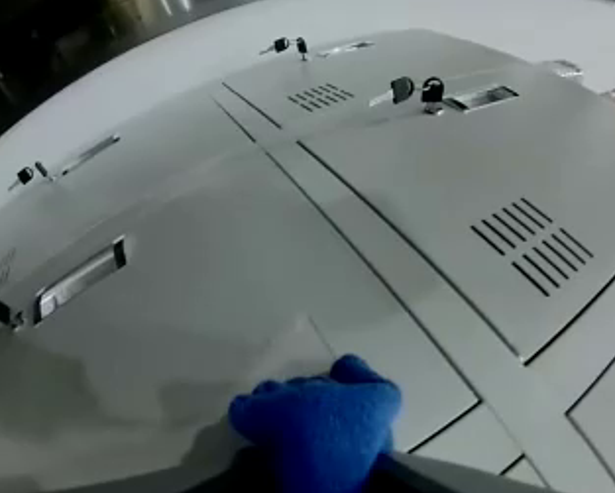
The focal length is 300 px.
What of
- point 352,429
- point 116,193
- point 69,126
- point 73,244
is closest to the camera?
point 352,429

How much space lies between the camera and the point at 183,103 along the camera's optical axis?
45.5 cm

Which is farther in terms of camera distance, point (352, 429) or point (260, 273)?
point (260, 273)

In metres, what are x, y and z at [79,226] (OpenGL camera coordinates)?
(-0.244, 0.030, -0.280)

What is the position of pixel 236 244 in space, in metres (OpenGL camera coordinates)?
(-0.049, 0.002, -0.207)

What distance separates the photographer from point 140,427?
0.124 m

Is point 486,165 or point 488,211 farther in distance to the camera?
point 486,165

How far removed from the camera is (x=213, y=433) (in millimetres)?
119

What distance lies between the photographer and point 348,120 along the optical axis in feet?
0.994

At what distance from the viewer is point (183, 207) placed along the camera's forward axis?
25.4cm

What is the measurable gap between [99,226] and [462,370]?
32.8 cm

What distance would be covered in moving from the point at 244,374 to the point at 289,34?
61.3 centimetres

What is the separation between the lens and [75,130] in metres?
0.447

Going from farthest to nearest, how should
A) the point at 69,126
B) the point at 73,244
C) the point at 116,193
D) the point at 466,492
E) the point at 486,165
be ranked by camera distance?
1. the point at 69,126
2. the point at 116,193
3. the point at 73,244
4. the point at 486,165
5. the point at 466,492

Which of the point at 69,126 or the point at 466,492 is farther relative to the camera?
the point at 69,126

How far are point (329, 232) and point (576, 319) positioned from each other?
15.7 cm

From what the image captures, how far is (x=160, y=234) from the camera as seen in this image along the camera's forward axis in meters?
0.234

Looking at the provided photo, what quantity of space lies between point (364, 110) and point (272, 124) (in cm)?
10.0

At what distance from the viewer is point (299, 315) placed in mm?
157

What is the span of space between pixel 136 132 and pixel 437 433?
513mm

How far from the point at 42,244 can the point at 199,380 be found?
0.969 ft

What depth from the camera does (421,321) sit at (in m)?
0.141

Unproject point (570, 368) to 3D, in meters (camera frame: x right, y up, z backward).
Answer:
(0.129, -0.053, -0.106)
